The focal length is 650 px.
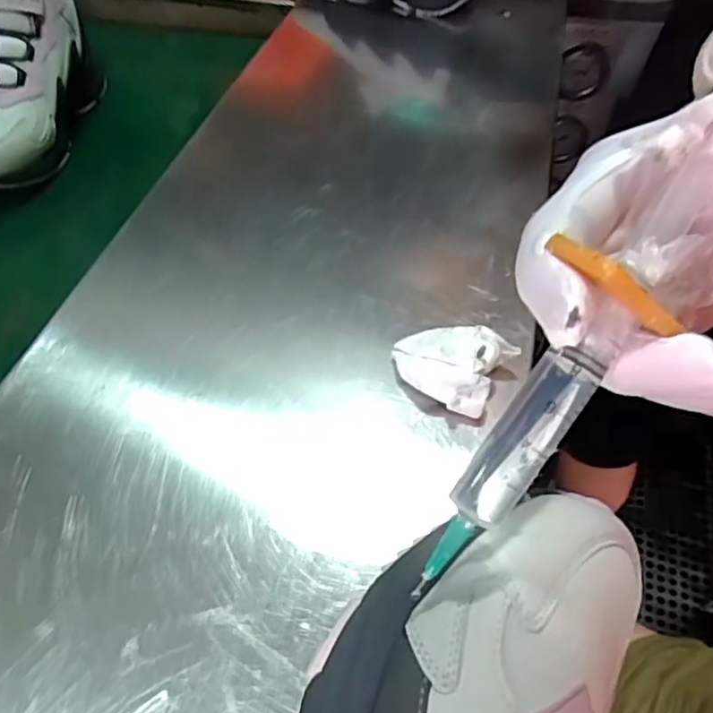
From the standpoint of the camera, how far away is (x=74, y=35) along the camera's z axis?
61.1 cm

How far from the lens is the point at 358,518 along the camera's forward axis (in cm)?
51.8

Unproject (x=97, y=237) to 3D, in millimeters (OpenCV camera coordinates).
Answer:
(-279, -127, 690)

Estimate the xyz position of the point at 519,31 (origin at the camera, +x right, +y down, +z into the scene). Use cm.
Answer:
(18.3, -36.8, 76.0)

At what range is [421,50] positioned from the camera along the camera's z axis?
754mm

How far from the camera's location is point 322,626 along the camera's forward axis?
28.0 centimetres

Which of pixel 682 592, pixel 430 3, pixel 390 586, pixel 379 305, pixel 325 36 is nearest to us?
pixel 390 586

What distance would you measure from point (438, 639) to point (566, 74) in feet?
3.285

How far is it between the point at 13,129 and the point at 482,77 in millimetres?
512

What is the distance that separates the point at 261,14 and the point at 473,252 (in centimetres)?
48.4

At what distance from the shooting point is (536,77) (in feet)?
2.550

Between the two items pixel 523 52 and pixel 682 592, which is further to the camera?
pixel 682 592

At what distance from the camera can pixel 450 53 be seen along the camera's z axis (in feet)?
2.469

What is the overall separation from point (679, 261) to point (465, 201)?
333 mm

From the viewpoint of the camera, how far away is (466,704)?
163 millimetres

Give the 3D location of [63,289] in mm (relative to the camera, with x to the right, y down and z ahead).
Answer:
(-333, -75, 723)

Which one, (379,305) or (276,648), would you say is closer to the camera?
(276,648)

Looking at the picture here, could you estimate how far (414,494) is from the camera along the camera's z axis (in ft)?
1.703

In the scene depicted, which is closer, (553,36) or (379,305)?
(379,305)

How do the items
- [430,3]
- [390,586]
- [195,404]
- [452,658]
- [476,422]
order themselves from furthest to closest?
[430,3], [195,404], [476,422], [390,586], [452,658]

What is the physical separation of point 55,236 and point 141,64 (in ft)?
1.060

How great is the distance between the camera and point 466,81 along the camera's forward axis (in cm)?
77.8

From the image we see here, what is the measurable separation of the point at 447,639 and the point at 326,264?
0.323 m
